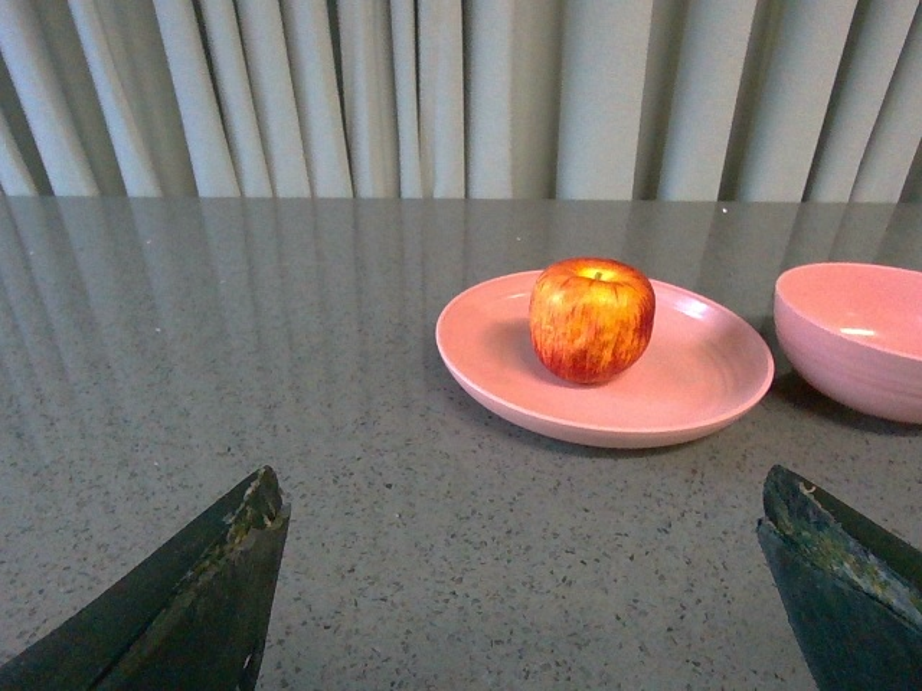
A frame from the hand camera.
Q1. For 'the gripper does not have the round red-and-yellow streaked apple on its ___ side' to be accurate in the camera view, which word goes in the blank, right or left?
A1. Left.

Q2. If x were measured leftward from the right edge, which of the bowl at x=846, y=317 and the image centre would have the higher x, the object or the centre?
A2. The centre.

